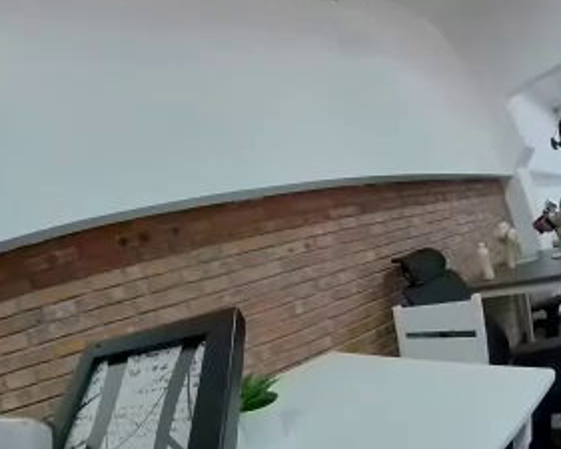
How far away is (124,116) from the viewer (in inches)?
38.36

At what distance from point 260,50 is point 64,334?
146.5 centimetres

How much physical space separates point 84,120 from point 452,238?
209.6cm

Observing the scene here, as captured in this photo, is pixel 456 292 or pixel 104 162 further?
pixel 456 292

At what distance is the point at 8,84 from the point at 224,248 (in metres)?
0.993

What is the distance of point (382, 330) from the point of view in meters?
1.411

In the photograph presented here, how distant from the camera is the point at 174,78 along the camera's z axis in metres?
1.134

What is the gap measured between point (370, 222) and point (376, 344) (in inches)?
23.61

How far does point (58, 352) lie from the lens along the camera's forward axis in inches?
28.36

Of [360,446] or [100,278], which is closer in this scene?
[360,446]

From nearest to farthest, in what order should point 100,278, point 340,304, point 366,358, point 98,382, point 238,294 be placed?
point 98,382 < point 100,278 < point 366,358 < point 238,294 < point 340,304

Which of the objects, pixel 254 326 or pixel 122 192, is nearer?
pixel 122 192

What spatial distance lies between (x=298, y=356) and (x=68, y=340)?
0.865 metres

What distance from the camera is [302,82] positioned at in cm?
148.8

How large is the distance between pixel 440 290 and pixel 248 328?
3.116ft

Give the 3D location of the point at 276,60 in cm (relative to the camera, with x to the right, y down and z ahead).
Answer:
(0.7, -77.7, 146.1)

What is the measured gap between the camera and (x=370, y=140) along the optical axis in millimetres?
1588

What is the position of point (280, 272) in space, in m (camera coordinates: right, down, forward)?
(0.003, 0.190, 1.229)

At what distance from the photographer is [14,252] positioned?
2.491 feet

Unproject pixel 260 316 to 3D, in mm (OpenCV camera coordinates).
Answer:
(-68, 344, 1117)

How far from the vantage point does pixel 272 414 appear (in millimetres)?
539

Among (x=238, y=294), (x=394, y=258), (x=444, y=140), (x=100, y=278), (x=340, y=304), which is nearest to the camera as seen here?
(x=100, y=278)

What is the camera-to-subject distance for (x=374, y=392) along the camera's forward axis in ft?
2.289
